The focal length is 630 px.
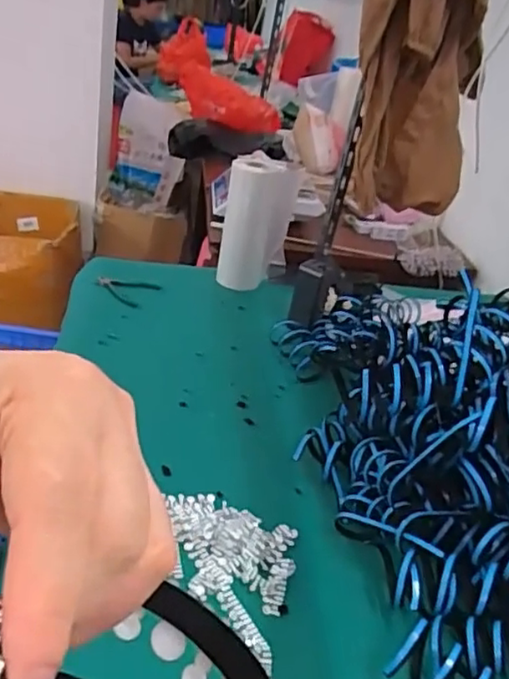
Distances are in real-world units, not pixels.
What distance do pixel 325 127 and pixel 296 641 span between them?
1848 millimetres

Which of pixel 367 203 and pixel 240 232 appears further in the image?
pixel 240 232

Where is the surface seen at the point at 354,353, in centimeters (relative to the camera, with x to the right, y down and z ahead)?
(16.4, 2.2, 104.1)

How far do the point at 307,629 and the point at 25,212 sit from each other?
87.11 inches

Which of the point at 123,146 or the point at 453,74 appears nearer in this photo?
the point at 453,74

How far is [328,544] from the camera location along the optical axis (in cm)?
75.8

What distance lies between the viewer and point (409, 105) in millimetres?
1084

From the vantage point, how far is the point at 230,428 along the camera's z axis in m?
0.93

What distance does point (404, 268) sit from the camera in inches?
65.03

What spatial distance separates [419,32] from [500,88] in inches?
9.33

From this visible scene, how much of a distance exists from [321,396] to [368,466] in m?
0.20

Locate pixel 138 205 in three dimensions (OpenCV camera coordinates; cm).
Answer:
(-49.6, -57.4, 265.5)

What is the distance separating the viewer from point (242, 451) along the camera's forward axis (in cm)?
89.1

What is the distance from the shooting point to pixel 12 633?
12.9 centimetres

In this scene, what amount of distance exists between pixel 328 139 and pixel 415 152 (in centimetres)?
120.9

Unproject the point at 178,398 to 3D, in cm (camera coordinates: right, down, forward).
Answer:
(-11.6, 8.9, 95.9)

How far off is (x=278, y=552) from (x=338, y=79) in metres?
1.85

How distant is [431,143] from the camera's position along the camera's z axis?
3.445 ft

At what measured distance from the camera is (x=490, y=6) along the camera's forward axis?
915 mm

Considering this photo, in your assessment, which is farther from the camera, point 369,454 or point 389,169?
point 389,169

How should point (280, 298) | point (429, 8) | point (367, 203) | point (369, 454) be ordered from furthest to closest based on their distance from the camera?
1. point (280, 298)
2. point (367, 203)
3. point (429, 8)
4. point (369, 454)

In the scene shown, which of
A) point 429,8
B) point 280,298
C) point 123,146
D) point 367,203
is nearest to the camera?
point 429,8

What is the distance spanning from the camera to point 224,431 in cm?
92.6
